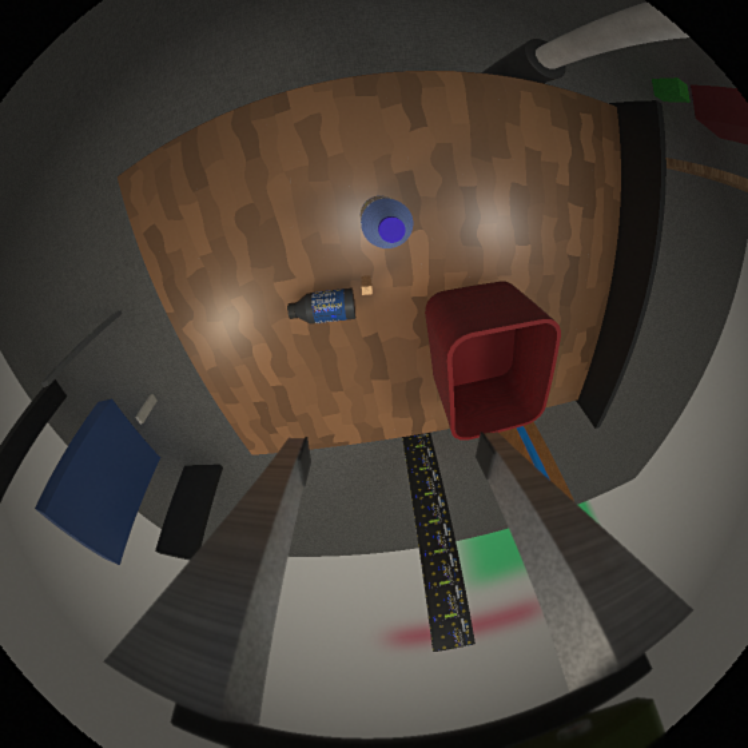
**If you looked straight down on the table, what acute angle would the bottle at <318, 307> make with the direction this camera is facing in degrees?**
about 90°

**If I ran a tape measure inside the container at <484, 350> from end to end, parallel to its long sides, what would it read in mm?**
about 232 mm

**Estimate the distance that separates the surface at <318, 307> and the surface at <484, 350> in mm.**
about 367 mm

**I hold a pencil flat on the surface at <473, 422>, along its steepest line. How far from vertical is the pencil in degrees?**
about 0°

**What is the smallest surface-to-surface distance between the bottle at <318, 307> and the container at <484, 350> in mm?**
about 135 mm

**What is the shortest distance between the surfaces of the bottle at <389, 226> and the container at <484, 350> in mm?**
about 149 mm

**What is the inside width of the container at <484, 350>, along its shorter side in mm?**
about 188 mm

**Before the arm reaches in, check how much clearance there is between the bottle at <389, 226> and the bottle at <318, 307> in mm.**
about 102 mm

